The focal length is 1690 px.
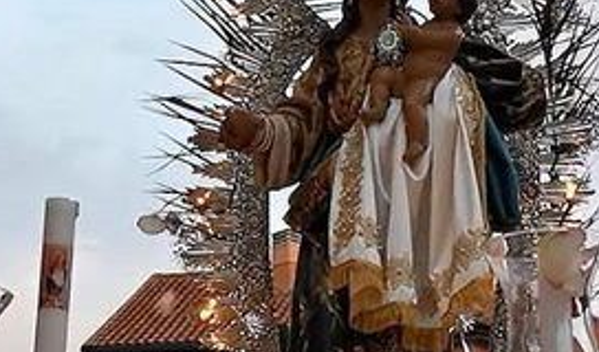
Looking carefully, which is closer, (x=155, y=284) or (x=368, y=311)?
(x=368, y=311)

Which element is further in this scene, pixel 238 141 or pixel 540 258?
pixel 238 141

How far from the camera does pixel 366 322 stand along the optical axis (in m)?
4.85

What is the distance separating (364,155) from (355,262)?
0.39 meters

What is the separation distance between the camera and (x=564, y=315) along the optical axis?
3214 millimetres

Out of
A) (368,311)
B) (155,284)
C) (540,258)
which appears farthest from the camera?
(155,284)

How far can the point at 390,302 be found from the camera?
481cm

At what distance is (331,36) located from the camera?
5.57 metres

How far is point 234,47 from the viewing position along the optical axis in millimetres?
5770

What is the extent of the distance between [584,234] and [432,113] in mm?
1861

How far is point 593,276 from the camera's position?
3370mm

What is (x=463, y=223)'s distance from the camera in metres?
4.85

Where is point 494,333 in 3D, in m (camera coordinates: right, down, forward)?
(0.57, 0.46, 5.04)

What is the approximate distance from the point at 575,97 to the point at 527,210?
1.50ft

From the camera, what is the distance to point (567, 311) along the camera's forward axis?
3219 mm

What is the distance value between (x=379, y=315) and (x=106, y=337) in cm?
1936

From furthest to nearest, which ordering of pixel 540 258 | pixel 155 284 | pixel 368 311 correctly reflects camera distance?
pixel 155 284 → pixel 368 311 → pixel 540 258

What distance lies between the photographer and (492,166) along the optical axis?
513cm

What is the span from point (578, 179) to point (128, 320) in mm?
19230

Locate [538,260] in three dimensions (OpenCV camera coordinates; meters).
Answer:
(0.45, 0.16, 3.24)

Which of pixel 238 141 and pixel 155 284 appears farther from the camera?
pixel 155 284

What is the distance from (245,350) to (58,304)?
1.33m

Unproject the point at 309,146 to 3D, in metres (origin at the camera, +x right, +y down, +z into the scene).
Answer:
(0.03, -0.09, 5.32)
